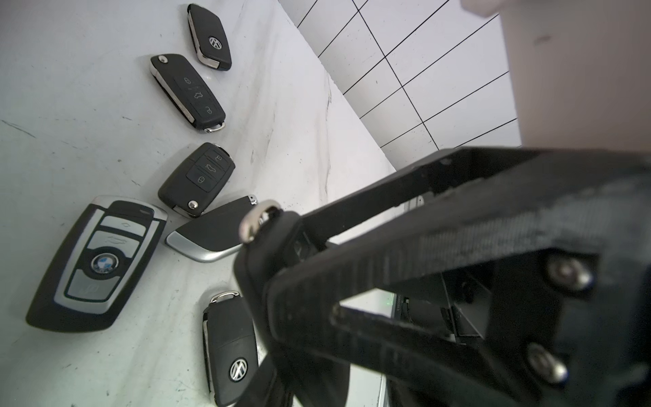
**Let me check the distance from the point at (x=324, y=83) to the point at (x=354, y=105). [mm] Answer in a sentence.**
The distance separating the point at (x=324, y=83) and the point at (x=354, y=105) is roughly 106 mm.

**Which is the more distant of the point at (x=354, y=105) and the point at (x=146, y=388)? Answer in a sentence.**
When the point at (x=354, y=105) and the point at (x=146, y=388) are compared by camera distance, the farther is the point at (x=354, y=105).

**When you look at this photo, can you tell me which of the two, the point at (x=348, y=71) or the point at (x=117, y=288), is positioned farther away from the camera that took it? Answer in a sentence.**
Ranking the point at (x=348, y=71) and the point at (x=117, y=288) by depth, the farther comes out as the point at (x=348, y=71).

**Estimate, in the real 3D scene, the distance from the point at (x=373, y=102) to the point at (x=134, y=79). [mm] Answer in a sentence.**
The 3D distance between the point at (x=373, y=102) and the point at (x=134, y=79) comes to 399 mm.

